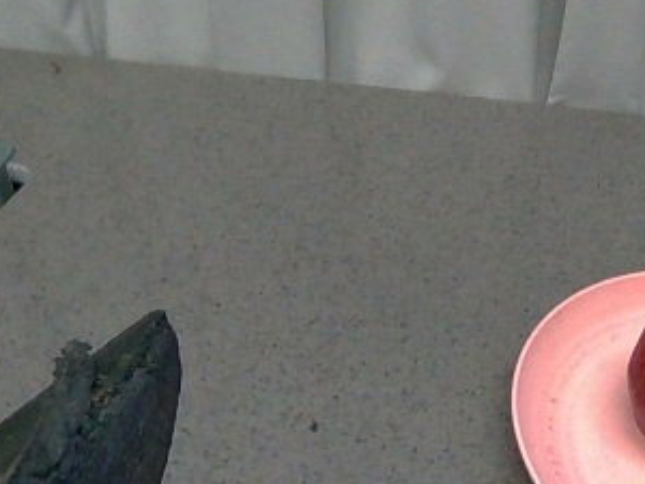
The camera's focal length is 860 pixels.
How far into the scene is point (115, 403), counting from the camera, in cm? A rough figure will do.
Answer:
9 cm
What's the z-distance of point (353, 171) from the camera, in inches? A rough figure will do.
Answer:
26 in
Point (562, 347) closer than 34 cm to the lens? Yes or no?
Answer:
no
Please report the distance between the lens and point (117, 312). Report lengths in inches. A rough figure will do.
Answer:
21 in
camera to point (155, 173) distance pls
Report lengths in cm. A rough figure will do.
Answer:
66 cm
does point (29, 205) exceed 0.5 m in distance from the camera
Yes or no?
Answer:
yes
